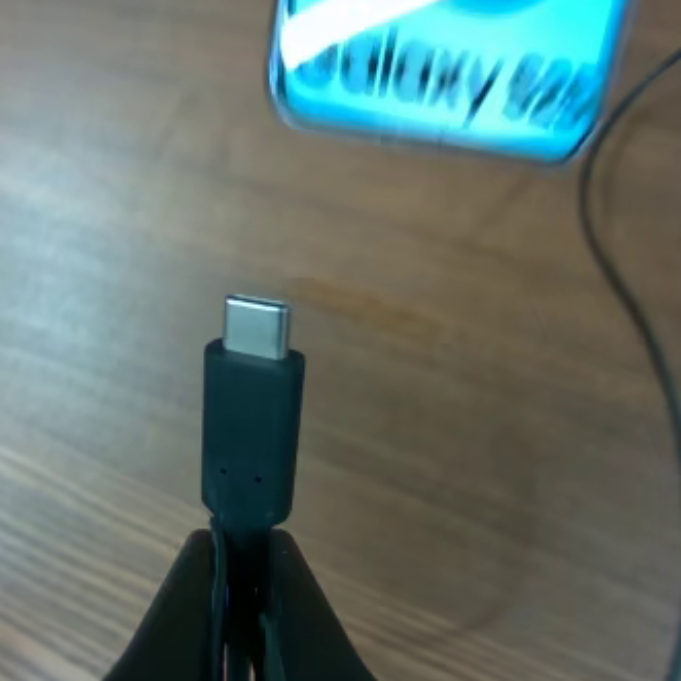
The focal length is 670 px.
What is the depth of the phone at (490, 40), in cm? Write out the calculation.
True span ≈ 6.0 cm
Edge pixels: (277, 11), (613, 58)
Span in the image = √((613 − 277)² + (58 − 11)²) = 339 px
Depth = focal length × true span / span in the image = 670 × 6.0 / 339 = 11.9 cm
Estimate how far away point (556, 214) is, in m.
0.356
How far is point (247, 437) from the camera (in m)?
0.091
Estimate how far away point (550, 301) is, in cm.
34.4
